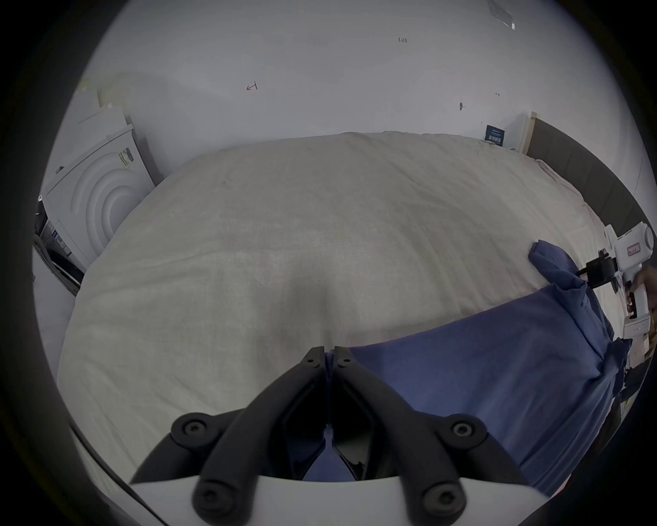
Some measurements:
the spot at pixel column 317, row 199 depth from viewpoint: 31.4 centimetres
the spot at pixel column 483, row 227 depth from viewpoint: 25.3 centimetres
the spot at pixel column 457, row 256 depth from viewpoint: 21.9 centimetres
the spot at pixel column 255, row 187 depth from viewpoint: 36.7 centimetres
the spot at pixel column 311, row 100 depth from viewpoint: 62.3 centimetres
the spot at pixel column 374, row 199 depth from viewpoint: 30.6 centimetres
